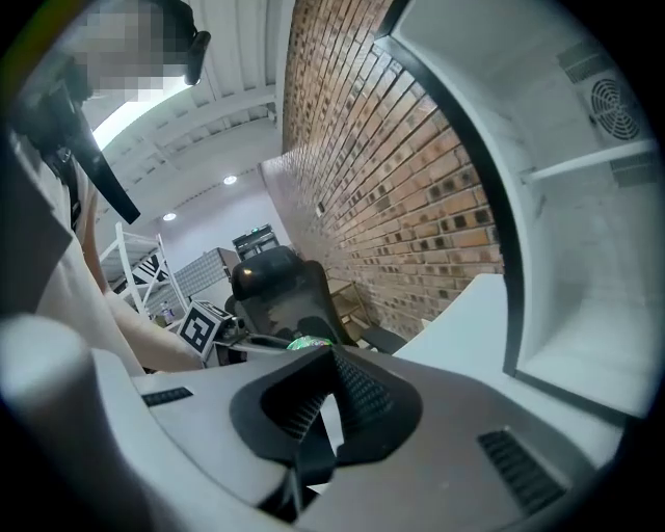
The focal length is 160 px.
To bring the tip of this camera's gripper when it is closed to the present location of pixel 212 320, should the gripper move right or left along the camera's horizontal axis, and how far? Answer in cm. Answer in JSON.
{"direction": "left", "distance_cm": 15.9}

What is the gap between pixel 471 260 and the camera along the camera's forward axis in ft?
1.379

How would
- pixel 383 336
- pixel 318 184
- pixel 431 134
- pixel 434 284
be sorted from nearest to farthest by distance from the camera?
pixel 431 134
pixel 383 336
pixel 434 284
pixel 318 184

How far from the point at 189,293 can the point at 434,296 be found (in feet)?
11.355

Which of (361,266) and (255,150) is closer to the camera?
(361,266)

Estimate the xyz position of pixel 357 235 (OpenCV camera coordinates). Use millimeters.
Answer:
(198, -215, 1070)

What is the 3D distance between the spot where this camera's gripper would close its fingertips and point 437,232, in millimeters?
595

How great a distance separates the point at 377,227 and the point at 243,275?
28.42 inches

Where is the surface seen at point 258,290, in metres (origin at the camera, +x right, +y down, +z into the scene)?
(-0.334, 0.114, 0.695)

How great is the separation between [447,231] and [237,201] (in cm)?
521.0

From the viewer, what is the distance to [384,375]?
6.4 centimetres

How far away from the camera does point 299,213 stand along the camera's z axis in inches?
91.01

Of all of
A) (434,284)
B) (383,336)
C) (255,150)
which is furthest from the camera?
(255,150)

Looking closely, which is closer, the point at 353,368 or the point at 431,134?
the point at 353,368

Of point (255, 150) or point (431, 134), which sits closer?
point (431, 134)

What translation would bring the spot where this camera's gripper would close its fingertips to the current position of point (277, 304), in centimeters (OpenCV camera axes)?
(-23.9, 13.2, 61.1)

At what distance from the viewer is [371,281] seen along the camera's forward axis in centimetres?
119.8

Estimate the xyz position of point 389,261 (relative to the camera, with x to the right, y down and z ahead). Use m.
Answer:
(0.347, -0.028, 0.878)

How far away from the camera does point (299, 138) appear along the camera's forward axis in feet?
3.691

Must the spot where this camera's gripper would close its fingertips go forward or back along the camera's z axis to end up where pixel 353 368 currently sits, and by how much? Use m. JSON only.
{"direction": "back", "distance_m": 0.029}

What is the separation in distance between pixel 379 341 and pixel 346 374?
20.72 inches

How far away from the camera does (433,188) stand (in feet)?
1.431

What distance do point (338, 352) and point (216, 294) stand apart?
304.8 centimetres

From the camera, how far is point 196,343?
0.561 ft

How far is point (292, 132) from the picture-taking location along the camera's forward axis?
46.53 inches

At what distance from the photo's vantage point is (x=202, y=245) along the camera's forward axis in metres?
3.879

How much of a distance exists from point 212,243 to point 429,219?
517.3cm
